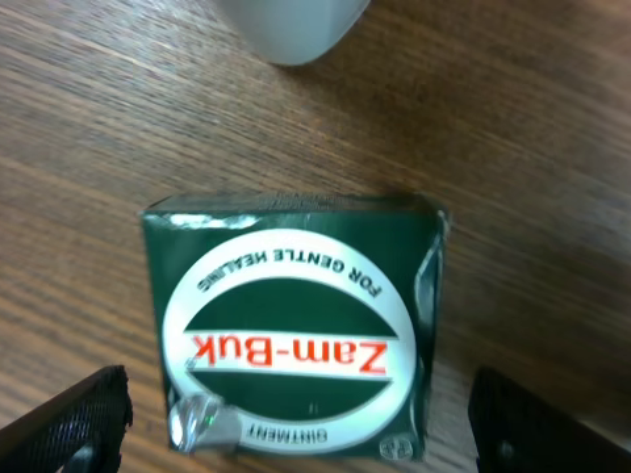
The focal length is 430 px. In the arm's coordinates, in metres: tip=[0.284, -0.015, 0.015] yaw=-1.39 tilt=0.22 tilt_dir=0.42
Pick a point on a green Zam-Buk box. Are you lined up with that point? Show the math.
Green Zam-Buk box: at (296, 276)
Where the gripper would land: (298, 388)
Gap right in the picture ≈ 0.000 m
Gap up in the picture ≈ 0.026 m
Picture right, in the arm's axes = (cos(yaw), sin(yaw)) = (cos(-1.39), sin(-1.39)) = (0.180, -0.984)
Picture up, in the arm's axes = (-sin(yaw), cos(yaw)) = (0.984, 0.180)
Move = gap right × picture right + gap up × picture up = 0.000 × (0.180, -0.984) + 0.026 × (0.984, 0.180) = (0.026, 0.005) m
New position = tip + move = (0.284, -0.015) + (0.026, 0.005) = (0.310, -0.010) m
Distance to move = √(0.026² + 0.005²) = 0.026 m
Lined up (within 0.02 m)? 0.026 ≥ 0.02, so no
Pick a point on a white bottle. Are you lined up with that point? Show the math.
White bottle: at (291, 28)
Where the gripper would land: (298, 388)
Gap right in the picture ≈ -0.004 m
Gap up in the picture ≈ 0.080 m
Picture right, in the arm's axes = (cos(yaw), sin(yaw)) = (cos(-1.39), sin(-1.39)) = (0.180, -0.984)
Picture up, in the arm's axes = (-sin(yaw), cos(yaw)) = (0.984, 0.180)
Move = gap right × picture right + gap up × picture up = -0.004 × (0.180, -0.984) + 0.080 × (0.984, 0.180) = (0.078, 0.018) m
New position = tip + move = (0.284, -0.015) + (0.078, 0.018) = (0.362, 0.003) m
Distance to move = √(0.078² + 0.018²) = 0.080 m
Lined up (within 0.02 m)? 0.080 ≥ 0.02, so no
